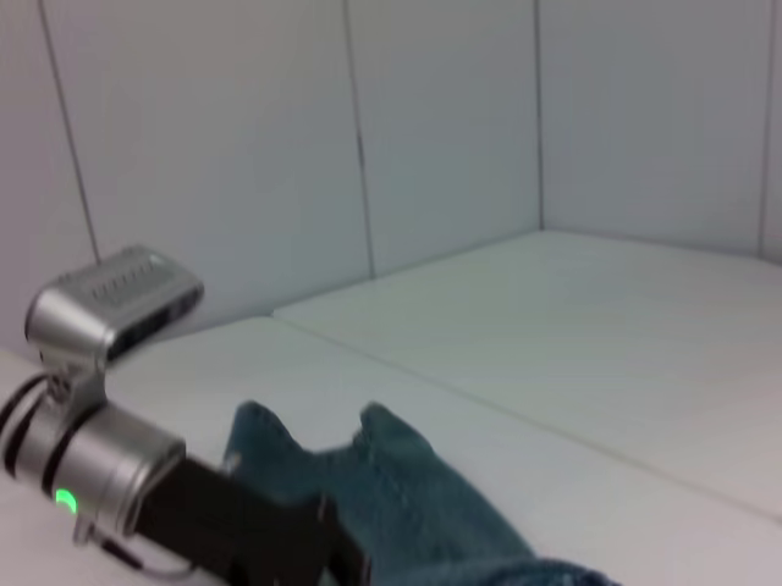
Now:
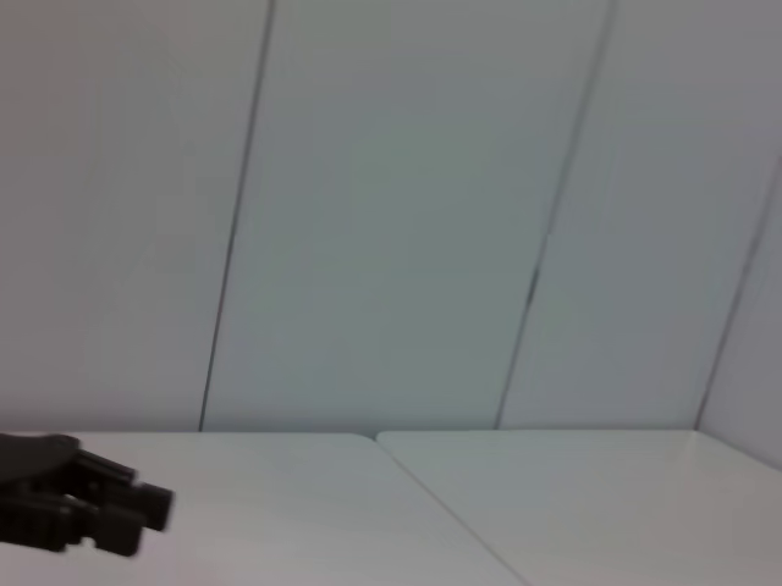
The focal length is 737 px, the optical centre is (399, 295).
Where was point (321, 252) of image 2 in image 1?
[166, 172]
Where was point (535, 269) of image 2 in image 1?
[359, 134]
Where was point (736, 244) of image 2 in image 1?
[523, 63]
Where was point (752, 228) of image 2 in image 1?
[533, 45]
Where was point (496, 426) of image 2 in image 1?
[372, 275]
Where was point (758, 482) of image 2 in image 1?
[589, 251]
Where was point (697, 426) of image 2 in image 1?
[542, 226]
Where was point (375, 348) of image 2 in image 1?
[245, 241]
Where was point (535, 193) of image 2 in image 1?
[335, 68]
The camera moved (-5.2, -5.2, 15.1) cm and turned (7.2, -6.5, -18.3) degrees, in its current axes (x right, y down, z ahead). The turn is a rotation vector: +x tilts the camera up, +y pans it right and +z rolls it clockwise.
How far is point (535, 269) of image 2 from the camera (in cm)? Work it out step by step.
Same point in image 1: (359, 134)
Lens distortion: small
With the camera's turn undone = (359, 134) rotated by (-7.2, 6.5, 18.3) degrees = (479, 236)
Parallax in x = 479 − 535 = -56 px
Pixels from centre = 479 − 399 = 80 px
Depth = (focal length × move right − pixels from centre × move ahead) ÷ parallax = (737 × (-5.2) − 80 × 15.1) ÷ (-56) = (-3832.4 − 1208) ÷ (-56) = -5040.4 ÷ (-56) = 90.0 cm
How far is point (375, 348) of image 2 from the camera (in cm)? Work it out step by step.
Same point in image 1: (245, 241)
Lens distortion: small
With the camera's turn undone = (245, 241) rotated by (-7.2, 6.5, 18.3) degrees = (339, 301)
Parallax in y = 301 − 348 = -47 px
Pixels from centre = 301 − 295 = 6 px
Depth = (focal length × move down − pixels from centre × move ahead) ÷ parallax = (737 × (-5.2) − 6 × 15.1) ÷ (-47) = (-3832.4 − 90.6) ÷ (-47) = -3923 ÷ (-47) = 83.5 cm
